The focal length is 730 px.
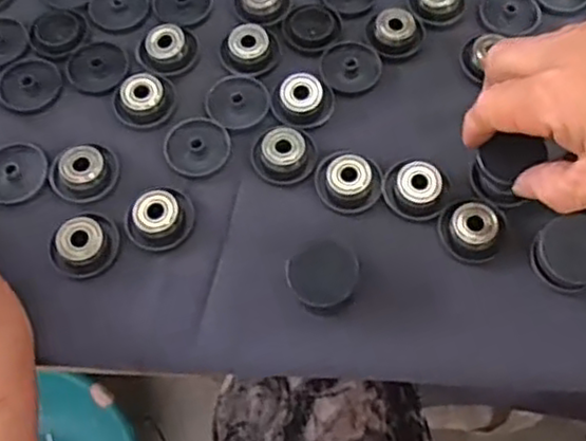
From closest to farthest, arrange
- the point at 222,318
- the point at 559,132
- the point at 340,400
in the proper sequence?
the point at 559,132
the point at 222,318
the point at 340,400

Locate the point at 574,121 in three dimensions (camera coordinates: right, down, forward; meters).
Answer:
(0.108, -0.038, 0.275)

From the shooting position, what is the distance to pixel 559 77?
10.81 inches

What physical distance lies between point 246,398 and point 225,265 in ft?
0.31

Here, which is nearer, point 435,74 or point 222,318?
point 222,318

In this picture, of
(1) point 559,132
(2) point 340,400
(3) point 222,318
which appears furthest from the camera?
(2) point 340,400

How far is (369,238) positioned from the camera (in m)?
0.36

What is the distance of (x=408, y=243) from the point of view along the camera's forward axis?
362 millimetres

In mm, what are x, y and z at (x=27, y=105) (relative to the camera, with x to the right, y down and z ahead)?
(-142, -62, 397)

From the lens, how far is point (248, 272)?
36.2 cm

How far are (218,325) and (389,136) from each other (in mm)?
131

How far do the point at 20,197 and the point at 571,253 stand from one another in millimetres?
271

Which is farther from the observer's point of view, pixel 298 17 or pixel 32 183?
pixel 298 17

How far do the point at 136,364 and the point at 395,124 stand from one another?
0.583 feet

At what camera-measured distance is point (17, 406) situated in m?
0.32

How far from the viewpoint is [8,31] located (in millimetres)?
419

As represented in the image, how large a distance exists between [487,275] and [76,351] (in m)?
0.20

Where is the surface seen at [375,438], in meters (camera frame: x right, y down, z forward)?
(0.043, 0.113, 0.385)

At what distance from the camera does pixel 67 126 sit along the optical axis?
391 mm

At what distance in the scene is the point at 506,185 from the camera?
13.57 inches

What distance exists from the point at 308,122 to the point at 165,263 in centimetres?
10.6

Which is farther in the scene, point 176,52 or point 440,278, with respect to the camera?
point 176,52

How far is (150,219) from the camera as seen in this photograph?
357mm
